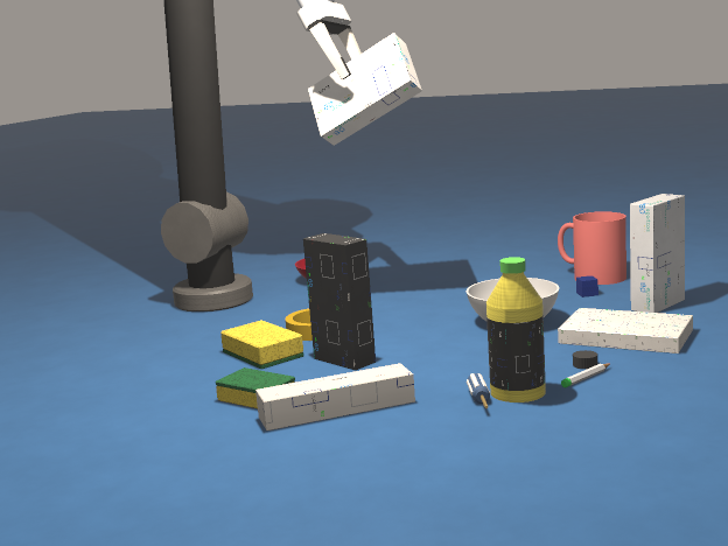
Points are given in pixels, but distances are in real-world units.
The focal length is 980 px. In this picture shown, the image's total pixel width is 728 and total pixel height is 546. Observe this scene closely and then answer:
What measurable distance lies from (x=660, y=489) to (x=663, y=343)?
401 millimetres

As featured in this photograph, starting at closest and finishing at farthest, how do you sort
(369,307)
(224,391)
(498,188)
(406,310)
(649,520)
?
(649,520)
(224,391)
(369,307)
(406,310)
(498,188)

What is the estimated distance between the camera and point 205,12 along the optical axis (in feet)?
5.246

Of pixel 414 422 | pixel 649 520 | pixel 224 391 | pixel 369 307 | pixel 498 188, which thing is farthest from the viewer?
pixel 498 188

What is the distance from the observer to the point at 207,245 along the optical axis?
1657 millimetres

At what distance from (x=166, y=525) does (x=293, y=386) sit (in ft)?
0.928

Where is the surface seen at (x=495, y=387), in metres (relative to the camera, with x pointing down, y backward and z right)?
(0.140, -1.200, 0.160)

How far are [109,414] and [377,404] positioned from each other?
0.345m

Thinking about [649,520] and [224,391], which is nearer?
[649,520]

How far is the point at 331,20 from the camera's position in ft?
4.954

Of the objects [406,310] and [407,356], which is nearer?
[407,356]

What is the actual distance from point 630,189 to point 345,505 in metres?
1.755

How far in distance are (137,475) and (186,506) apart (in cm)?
10.7

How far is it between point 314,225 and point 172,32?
83.5cm

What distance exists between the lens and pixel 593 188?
8.428 feet

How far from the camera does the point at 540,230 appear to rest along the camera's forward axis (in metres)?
2.119

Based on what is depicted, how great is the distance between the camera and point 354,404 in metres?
1.187

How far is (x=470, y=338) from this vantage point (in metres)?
1.436

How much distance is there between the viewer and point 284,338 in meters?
1.393

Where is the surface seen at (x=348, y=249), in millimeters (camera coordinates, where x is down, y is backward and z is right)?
(-32, -1302, -21)

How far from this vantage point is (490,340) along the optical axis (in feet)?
3.906

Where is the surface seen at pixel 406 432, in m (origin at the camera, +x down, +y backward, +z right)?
(0.182, -1.125, 0.049)
